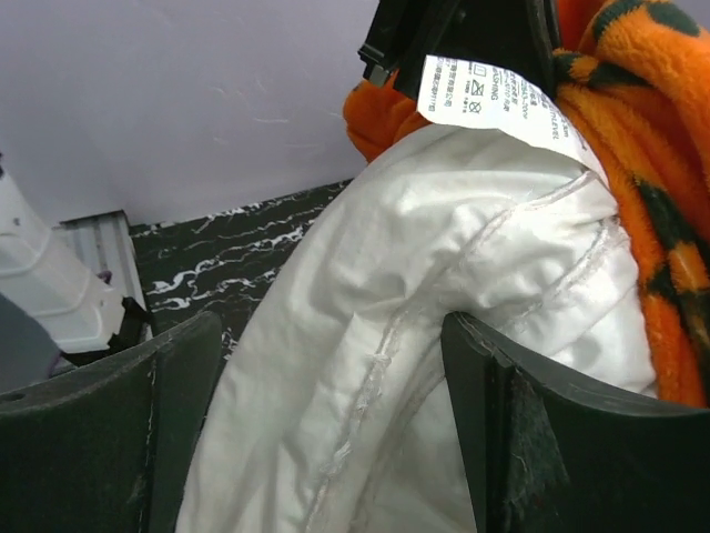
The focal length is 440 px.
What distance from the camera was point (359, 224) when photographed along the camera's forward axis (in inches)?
5.93

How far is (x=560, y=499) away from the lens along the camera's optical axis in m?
0.073

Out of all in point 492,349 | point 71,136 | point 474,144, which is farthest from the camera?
point 71,136

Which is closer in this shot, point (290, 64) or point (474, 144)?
point (474, 144)

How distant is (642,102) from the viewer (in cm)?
14.2

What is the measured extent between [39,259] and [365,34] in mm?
552

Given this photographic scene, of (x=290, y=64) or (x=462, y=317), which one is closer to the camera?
(x=462, y=317)

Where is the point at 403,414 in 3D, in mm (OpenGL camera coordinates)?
(15, -46, -140)

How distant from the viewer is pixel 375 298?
0.467ft

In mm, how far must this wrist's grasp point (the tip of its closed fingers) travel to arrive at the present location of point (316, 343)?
10

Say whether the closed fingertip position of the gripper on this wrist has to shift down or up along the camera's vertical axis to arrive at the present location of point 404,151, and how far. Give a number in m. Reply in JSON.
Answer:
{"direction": "up", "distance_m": 0.063}

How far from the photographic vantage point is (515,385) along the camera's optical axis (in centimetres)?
9.0

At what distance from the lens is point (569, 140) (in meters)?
0.140

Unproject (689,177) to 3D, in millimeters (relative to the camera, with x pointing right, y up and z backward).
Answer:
(98, 27, -127)

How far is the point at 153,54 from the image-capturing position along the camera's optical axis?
0.571 metres

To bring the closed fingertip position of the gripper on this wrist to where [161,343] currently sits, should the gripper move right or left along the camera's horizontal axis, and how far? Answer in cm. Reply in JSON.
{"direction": "left", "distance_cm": 3.9}

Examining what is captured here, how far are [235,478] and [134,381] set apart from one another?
7.7 cm

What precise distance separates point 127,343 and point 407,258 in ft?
1.397

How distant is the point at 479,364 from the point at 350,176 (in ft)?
2.639

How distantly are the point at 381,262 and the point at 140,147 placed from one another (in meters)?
0.646

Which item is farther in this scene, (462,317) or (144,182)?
(144,182)

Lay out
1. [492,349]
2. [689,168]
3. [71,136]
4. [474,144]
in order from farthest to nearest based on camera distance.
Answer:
[71,136] → [474,144] → [689,168] → [492,349]

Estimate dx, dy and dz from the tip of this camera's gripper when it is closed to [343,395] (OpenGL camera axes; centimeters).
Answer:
(0.4, -2.2, 1.6)

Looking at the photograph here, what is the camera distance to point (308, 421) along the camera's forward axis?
135mm

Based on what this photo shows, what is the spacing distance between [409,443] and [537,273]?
0.218 ft

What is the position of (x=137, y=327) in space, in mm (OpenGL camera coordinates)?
(-247, -64, -490)

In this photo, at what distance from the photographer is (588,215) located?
0.136 metres
